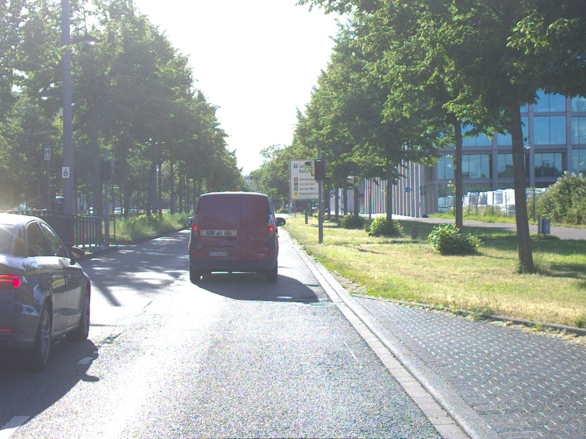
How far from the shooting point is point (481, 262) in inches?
1321

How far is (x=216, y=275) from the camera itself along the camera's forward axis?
24.2m

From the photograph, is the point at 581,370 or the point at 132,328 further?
the point at 132,328

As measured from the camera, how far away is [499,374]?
36.4 ft

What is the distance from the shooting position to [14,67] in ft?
90.8

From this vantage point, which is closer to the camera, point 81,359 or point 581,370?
point 581,370

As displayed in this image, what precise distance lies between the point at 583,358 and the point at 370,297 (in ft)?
31.7

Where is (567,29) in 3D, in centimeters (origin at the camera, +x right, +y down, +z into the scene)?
(389, -267, 1778)

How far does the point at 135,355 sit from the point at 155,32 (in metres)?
45.8

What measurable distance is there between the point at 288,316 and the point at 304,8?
11.6 meters

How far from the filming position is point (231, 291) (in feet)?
75.4

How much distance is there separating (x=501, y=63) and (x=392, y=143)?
26.4 metres

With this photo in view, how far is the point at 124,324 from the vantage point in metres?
16.4

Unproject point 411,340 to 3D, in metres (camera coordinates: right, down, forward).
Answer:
(1.33, 1.35, 14.07)

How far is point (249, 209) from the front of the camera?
23799 mm

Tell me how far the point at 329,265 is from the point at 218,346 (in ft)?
59.8

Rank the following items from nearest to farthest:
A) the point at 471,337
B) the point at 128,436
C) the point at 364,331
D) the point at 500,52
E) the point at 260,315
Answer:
the point at 128,436 < the point at 471,337 < the point at 364,331 < the point at 260,315 < the point at 500,52

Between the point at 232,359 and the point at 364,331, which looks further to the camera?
the point at 364,331

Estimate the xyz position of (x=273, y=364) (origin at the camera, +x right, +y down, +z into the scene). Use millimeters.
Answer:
(-189, 1410, 12230)

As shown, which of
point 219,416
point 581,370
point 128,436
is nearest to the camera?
point 128,436

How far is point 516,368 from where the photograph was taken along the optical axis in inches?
448

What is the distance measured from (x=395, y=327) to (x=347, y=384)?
478cm

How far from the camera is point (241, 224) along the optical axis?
77.9 feet
